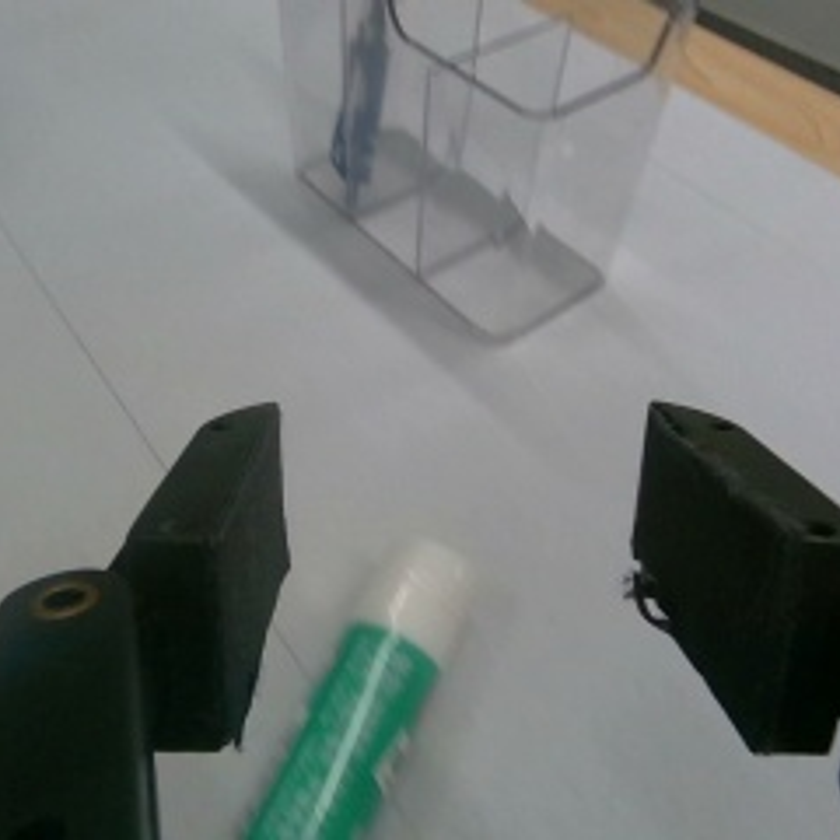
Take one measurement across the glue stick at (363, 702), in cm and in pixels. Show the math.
Physical size ~ 2.1 cm
Edges: (324, 683), (412, 726)
Apparent size = sqrt((412 - 324)**2 + (726 - 683)**2) = 98 px
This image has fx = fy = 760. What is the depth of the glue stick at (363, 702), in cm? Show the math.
Distance from the camera = focal length * physical size / apparent size = 760 * 2.1 / 98 = 16.3 cm
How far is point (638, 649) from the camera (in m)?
0.197
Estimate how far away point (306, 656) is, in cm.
19.4
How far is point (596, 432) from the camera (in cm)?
23.9
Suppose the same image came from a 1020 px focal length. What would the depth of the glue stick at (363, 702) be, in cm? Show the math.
Distance from the camera = focal length * physical size / apparent size = 1020 * 2.1 / 98 = 21.9 cm
